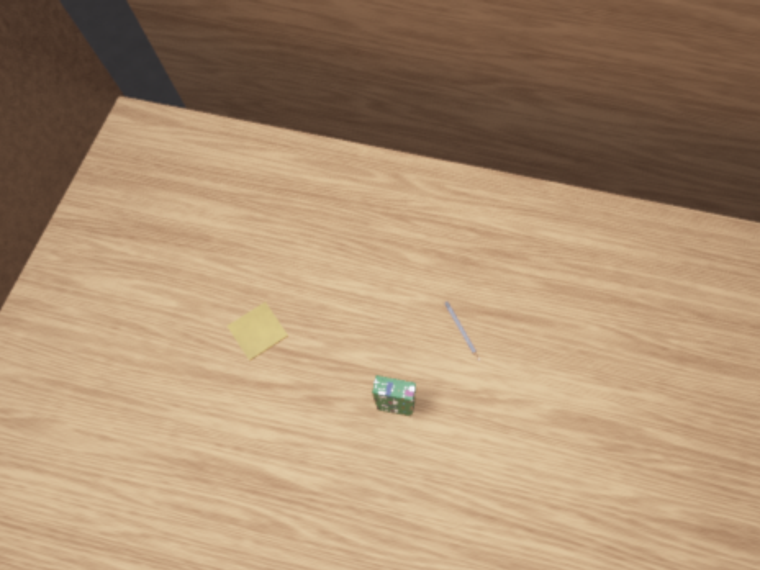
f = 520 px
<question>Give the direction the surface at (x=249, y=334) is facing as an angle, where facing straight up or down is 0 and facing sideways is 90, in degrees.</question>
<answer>about 0 degrees</answer>
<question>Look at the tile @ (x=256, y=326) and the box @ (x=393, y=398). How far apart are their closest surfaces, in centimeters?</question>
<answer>about 18.8 cm</answer>
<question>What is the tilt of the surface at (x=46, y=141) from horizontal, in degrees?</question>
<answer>about 90 degrees</answer>
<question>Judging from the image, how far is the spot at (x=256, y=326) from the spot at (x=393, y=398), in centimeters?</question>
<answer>about 30.3 cm</answer>
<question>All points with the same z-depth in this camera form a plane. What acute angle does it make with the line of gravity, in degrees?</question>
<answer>about 66 degrees</answer>
